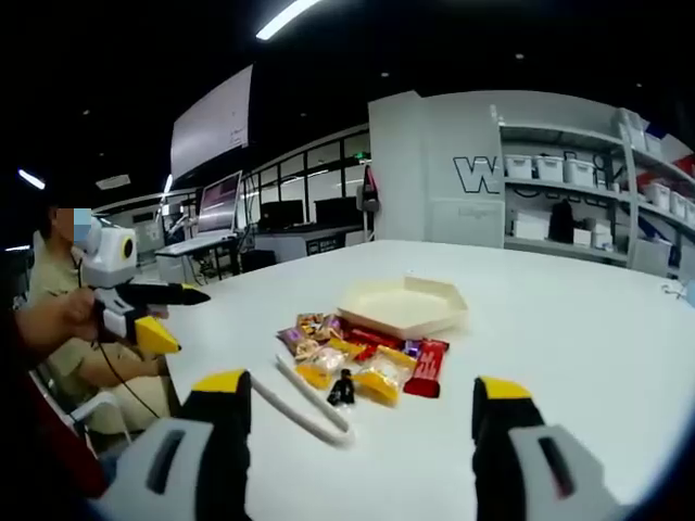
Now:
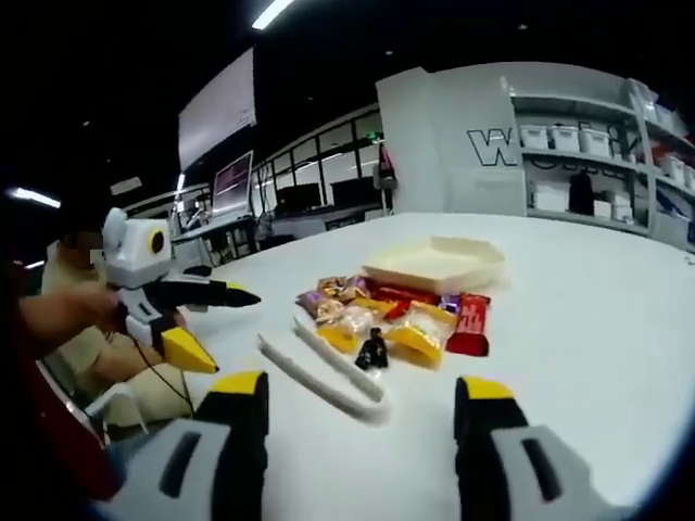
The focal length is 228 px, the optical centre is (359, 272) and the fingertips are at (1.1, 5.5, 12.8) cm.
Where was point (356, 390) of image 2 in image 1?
[327, 421]
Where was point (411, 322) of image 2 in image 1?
[375, 367]
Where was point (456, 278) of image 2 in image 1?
[419, 326]
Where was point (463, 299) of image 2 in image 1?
[424, 344]
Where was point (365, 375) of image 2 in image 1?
[335, 409]
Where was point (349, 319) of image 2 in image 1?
[323, 360]
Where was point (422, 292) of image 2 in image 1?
[389, 337]
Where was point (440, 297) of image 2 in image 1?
[404, 342]
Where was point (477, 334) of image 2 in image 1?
[430, 380]
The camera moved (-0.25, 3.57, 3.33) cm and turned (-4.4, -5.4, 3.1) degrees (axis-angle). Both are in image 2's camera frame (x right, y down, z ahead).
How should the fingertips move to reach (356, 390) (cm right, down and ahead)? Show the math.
Match in image 1: (327, 421)
Lens distortion: too large to triangulate
Estimated depth ~ 14.7 cm
Right of the camera ~ -0.3 cm
Down from the camera ~ 8.4 cm
From the fingertips = (right, down, depth) - fingertips = (-0.3, 8.4, 14.7) - (1.1, 5.5, 12.8) = (-1.4, 2.9, 1.9) cm
Would closing now pinch that exact spot? no
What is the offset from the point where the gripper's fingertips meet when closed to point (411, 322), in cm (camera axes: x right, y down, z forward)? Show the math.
Match in image 1: (375, 367)
Lens distortion: too large to triangulate
Estimated depth ~ 19.1 cm
Right of the camera ~ 4.5 cm
Down from the camera ~ 4.4 cm
From the fingertips = (right, down, depth) - fingertips = (4.5, 4.4, 19.1) - (1.1, 5.5, 12.8) = (3.4, -1.1, 6.3) cm
Would closing now pinch that exact spot? no
